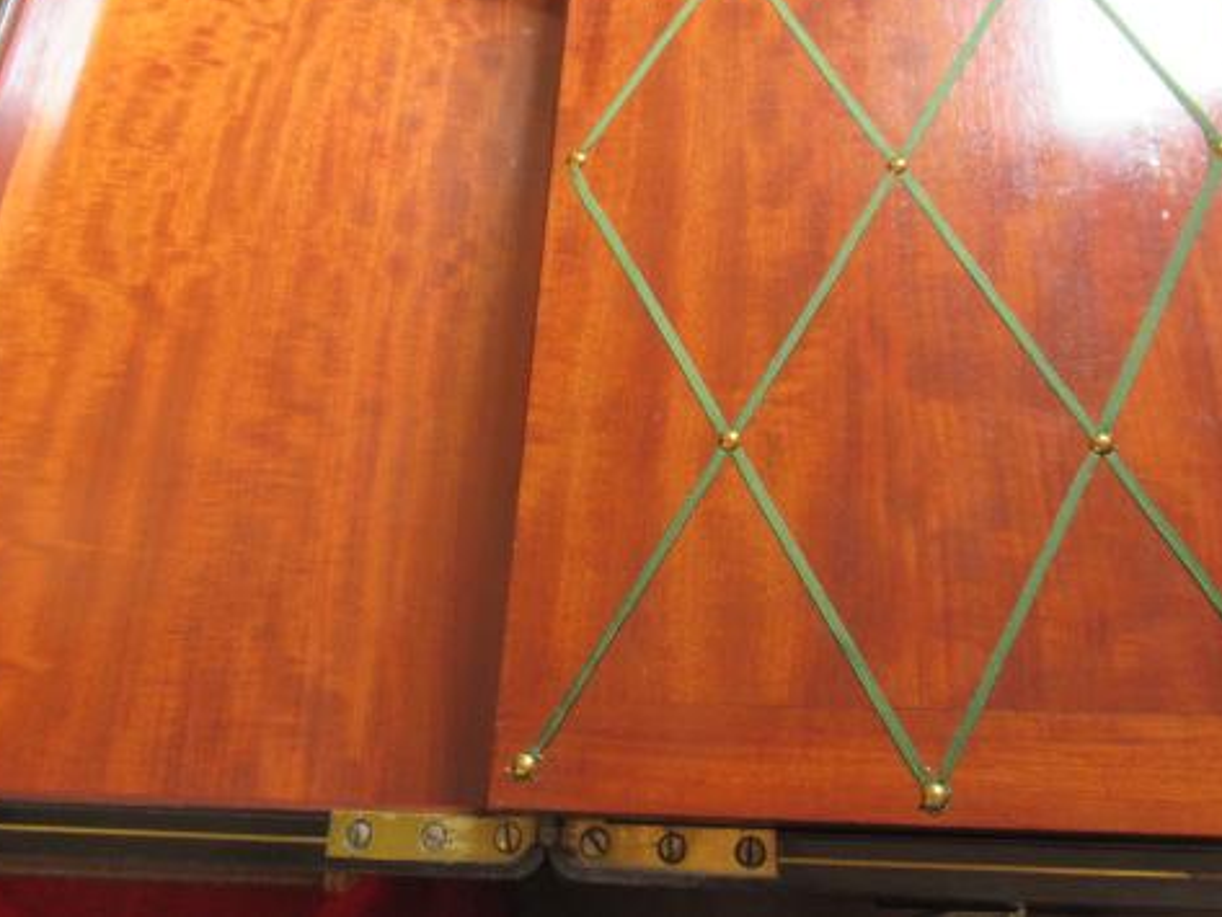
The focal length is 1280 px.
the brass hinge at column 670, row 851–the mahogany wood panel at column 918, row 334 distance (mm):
149
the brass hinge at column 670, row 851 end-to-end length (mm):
53
